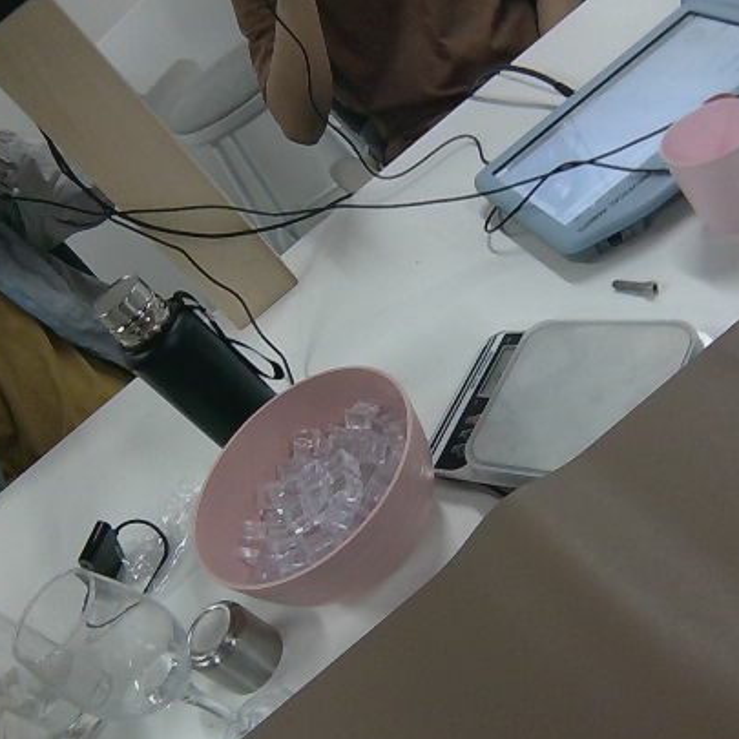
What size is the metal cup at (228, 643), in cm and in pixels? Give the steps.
Real size ≈ 6.9 cm
Opposite edges: (194, 623), (274, 670)
Size in the image = √((274 − 194)² + (670 − 623)²) = 93 px
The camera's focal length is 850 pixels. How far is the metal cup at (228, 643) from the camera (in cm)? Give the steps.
Depth = focal length × real size ÷ size in the image = 850 × 6.9 ÷ 93 = 63.1 cm
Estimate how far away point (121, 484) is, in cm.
93.7
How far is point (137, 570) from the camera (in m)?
0.80
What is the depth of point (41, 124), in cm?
83.2
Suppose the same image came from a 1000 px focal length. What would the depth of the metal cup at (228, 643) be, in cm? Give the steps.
Depth = focal length × real size ÷ size in the image = 1000 × 6.9 ÷ 93 = 74.2 cm
